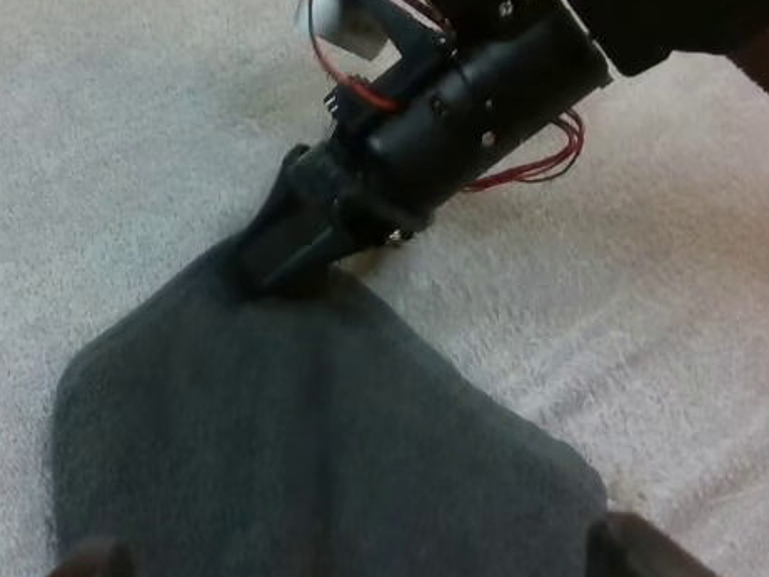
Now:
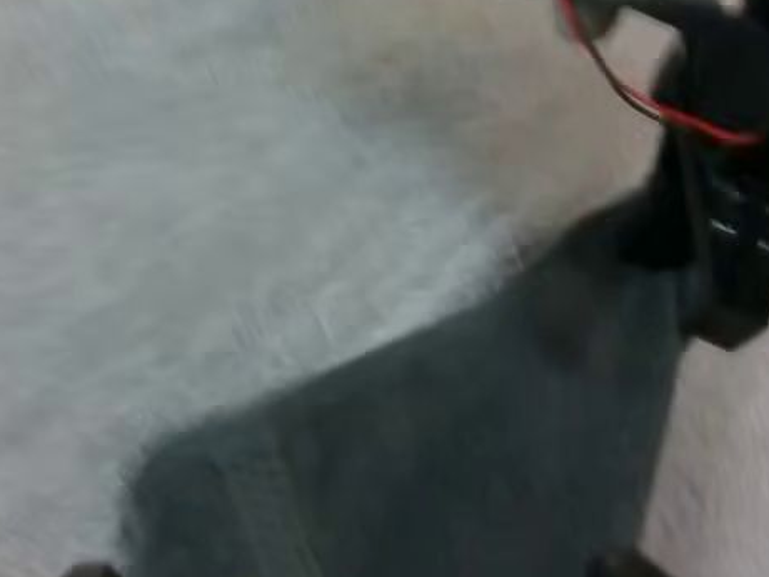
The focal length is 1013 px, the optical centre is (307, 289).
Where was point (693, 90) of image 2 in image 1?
moved
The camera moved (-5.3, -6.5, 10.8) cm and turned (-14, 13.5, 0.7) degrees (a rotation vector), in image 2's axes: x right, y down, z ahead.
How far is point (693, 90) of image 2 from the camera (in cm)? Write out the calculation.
Same point in image 1: it moved, so can't triangulate
Estimated depth ≈ 25.6 cm
